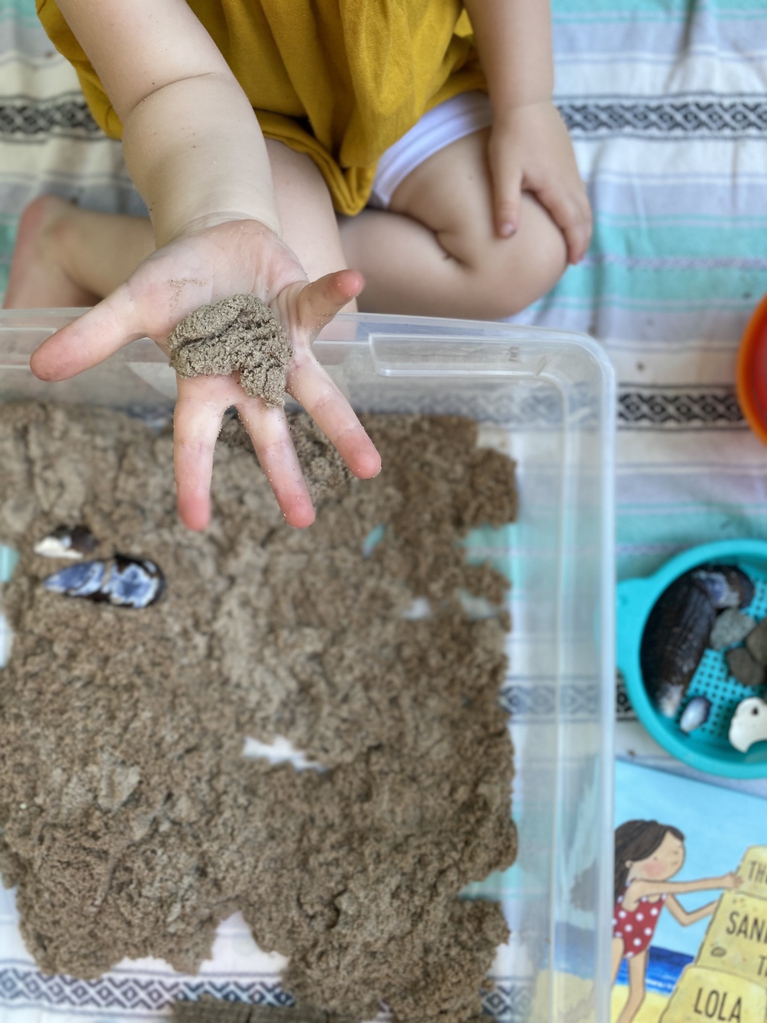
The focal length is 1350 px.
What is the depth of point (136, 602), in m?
0.582
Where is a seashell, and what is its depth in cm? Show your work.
Position in the image: (686, 628)
Edges: (649, 697), (723, 565)
Size in pixels = sqrt((723 - 649)^2 + (697 - 565)^2) = 151 px
Actual size: about 6.7 cm
Distance from the camera = focal length * actual size / size in pixels = 1350 * 6.7 / 151 = 59.9 cm
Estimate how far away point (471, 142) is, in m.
0.587
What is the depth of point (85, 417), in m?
0.598
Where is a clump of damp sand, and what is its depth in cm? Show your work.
Position in the image: (234, 346)
Edges: (176, 327), (287, 363)
Size in pixels = sqrt((287 - 176)^2 + (363 - 327)^2) = 117 px
Actual size: about 3.9 cm
Distance from the camera = focal length * actual size / size in pixels = 1350 * 3.9 / 117 = 45.0 cm
